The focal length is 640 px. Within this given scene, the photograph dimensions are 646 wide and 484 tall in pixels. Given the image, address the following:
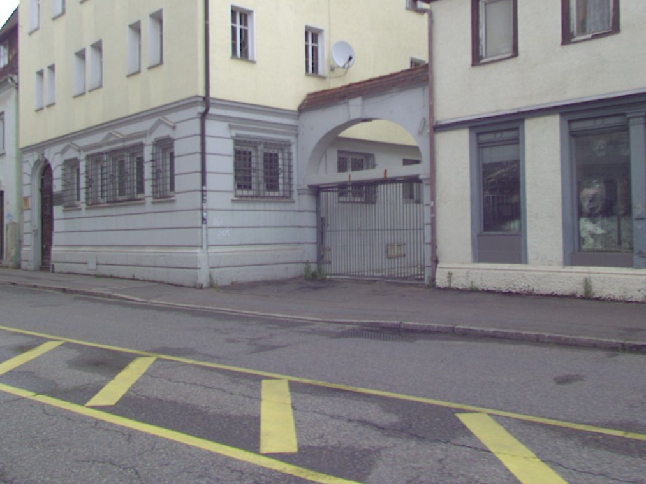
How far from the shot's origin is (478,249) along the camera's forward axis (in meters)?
13.6

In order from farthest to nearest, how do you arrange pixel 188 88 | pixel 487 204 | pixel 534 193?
pixel 188 88 > pixel 487 204 > pixel 534 193

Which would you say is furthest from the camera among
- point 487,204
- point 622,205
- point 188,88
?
point 188,88

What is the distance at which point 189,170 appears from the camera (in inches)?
619

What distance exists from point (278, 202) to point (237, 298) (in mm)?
3748

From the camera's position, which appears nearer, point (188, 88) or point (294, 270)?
point (188, 88)

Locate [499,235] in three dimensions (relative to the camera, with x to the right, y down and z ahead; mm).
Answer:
(3689, -146, 13418)

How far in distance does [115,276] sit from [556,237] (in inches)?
474

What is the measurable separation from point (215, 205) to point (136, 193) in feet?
12.1

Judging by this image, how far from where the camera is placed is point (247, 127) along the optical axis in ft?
53.6

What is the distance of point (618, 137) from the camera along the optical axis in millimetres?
11757

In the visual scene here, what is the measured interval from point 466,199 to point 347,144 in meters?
6.01

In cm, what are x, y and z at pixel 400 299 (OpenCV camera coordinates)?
(160, 115, 1328)

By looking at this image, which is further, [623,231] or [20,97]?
[20,97]

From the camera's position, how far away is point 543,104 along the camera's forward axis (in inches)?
492

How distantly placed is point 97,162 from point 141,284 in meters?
4.78

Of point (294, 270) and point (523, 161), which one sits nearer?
point (523, 161)

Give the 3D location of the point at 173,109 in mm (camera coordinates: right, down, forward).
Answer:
(-3800, -3282, 16003)

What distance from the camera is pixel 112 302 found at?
14581 millimetres

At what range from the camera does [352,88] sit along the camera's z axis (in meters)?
16.4

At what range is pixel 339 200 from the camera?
1865cm

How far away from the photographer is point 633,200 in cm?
1165

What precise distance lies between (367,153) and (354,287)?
5.42 meters
